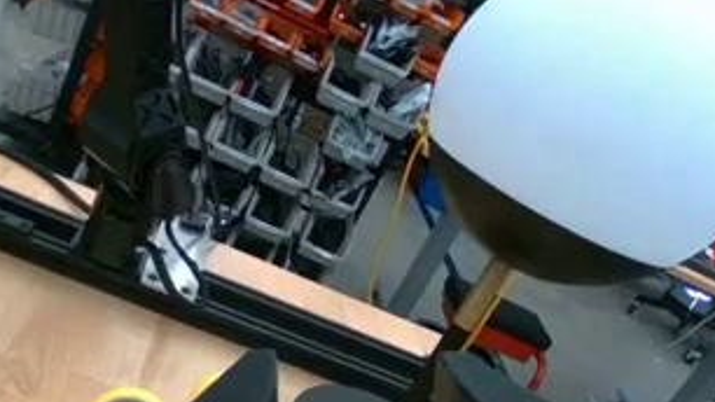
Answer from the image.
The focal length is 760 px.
Query: Estimate the true distance between point <302, 188> and point <335, 209>. Measure in cm. Round it. Say it as you would aloud.
Result: twelve centimetres
Query: Estimate, in the real 3D scene, the distance from point <297, 52> to point <337, 300>. Measure in cm. Round it. Say it as you would aloud.
Result: one hundred forty-eight centimetres
Query: I need to know which is nearer the camera, point <59, 244> or point <330, 220>.
Result: point <59, 244>
Query: depth from camera for point <302, 188>
Measure in cm. Round it. Say it as you would aloud.
Result: two hundred twenty-five centimetres
Query: Can you measure point <704, 59> to point <330, 220> in cm? Round it. Say it as you would aloud.
Result: one hundred ninety-five centimetres
